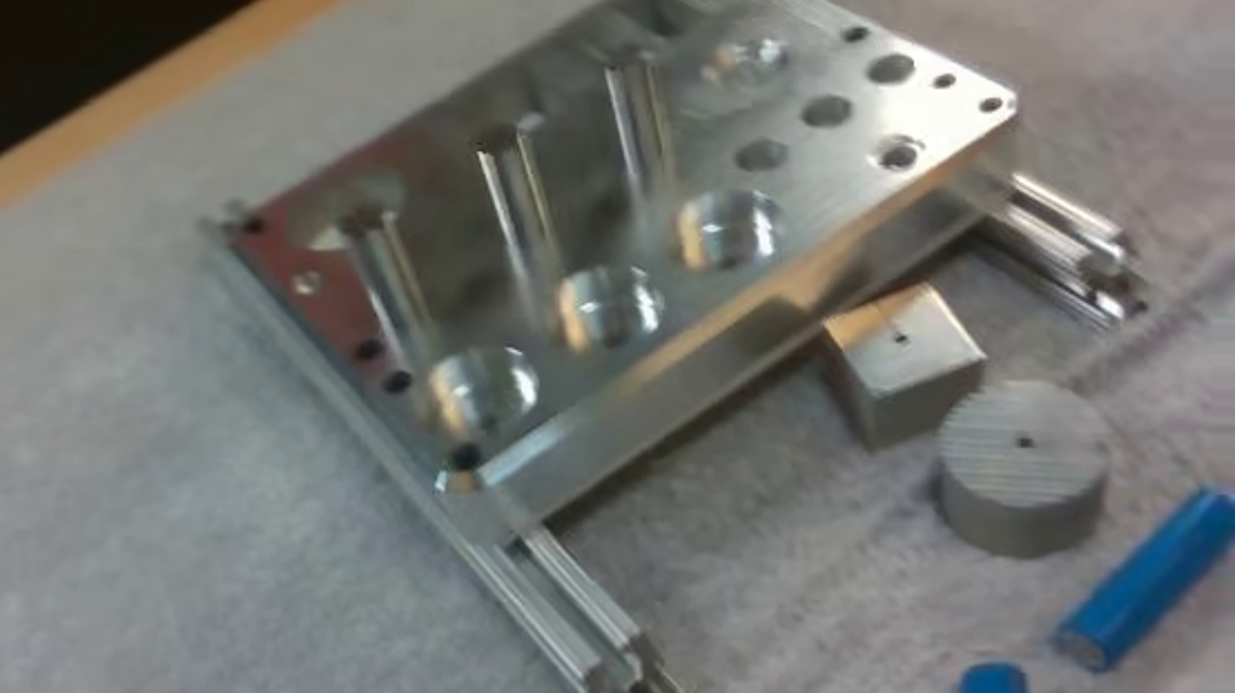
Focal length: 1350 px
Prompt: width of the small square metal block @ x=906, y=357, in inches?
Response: About 1.9 in, judging by the image.

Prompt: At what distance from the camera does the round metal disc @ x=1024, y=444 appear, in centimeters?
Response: Estimated at 42.4 cm.

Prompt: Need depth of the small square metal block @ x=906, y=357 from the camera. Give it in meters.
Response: I'd estimate 0.454 m.

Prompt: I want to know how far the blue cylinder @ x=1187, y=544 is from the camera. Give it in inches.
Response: It's roughly 15.9 in from the lens.

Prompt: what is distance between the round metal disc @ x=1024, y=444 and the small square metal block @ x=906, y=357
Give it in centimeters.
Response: About 5.1 cm.

